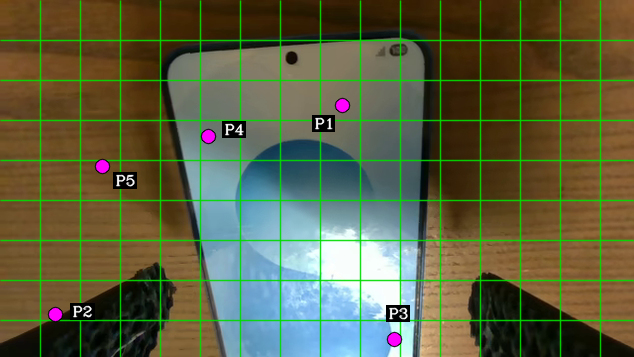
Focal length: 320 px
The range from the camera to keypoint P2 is 12.7 cm.
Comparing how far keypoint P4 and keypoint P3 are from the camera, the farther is keypoint P3.
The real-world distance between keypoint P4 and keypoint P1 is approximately 4.0 cm.
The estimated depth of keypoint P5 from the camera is 10.5 cm.
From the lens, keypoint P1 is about 9.1 cm away.
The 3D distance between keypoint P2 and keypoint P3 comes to 13.3 cm.
